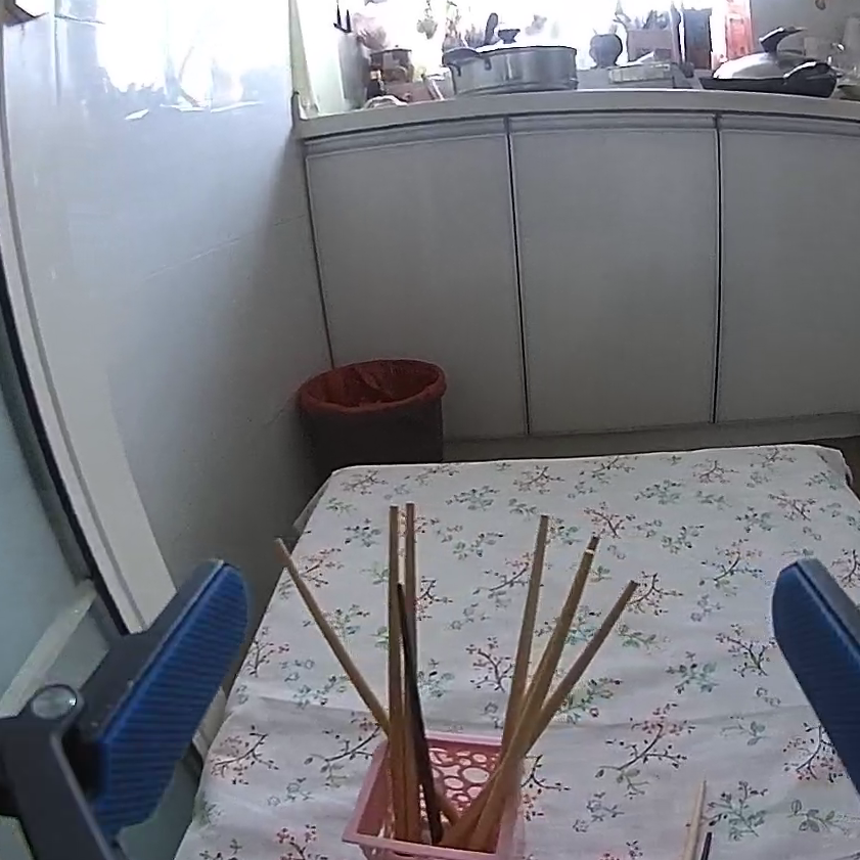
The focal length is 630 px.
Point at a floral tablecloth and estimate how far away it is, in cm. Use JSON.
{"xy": [741, 626], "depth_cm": 46.8}
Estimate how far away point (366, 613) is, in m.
0.52
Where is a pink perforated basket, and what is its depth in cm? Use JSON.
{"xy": [442, 835], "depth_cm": 27.6}
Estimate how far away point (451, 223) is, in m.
1.16
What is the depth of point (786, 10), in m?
1.42
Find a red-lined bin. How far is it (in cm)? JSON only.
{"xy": [375, 411], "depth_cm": 98.0}
